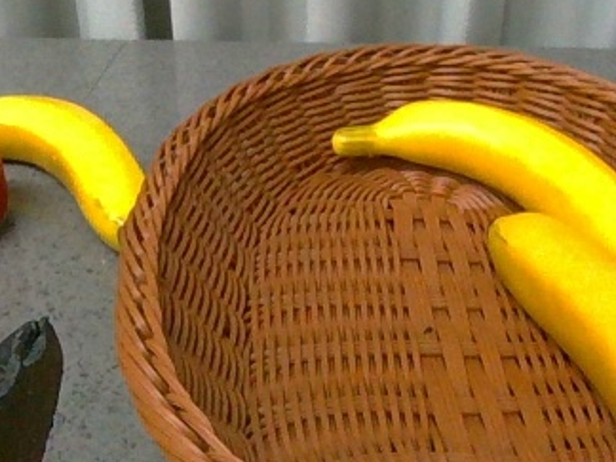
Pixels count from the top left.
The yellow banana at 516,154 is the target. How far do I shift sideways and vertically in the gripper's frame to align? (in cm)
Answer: Shift 10.7 centimeters right and 11.4 centimeters down.
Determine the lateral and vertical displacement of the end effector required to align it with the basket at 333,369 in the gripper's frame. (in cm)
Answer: Go 1.2 centimeters right and 14.7 centimeters down.
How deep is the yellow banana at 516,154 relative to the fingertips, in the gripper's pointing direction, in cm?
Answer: I'd say 25.3 centimeters.
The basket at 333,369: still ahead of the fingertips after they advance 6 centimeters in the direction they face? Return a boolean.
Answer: True
